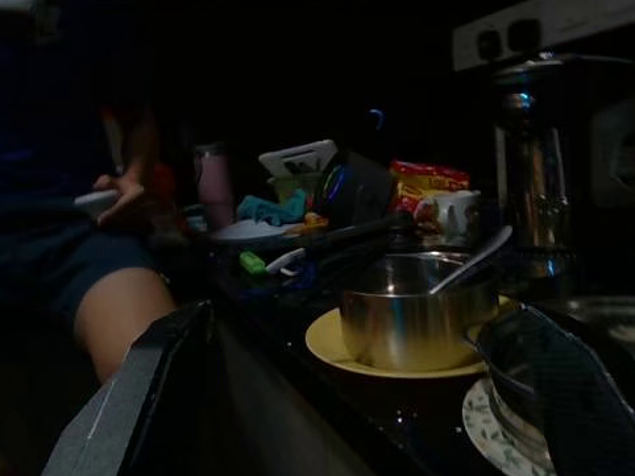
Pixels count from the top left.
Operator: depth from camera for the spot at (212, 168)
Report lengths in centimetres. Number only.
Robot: 107.5
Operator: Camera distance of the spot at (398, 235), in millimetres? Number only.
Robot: 880
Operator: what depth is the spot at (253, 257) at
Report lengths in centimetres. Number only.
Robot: 88.6
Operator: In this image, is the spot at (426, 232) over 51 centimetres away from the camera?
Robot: yes
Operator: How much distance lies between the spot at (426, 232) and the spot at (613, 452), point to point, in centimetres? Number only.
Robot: 79.6
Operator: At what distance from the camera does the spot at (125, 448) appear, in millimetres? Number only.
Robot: 67
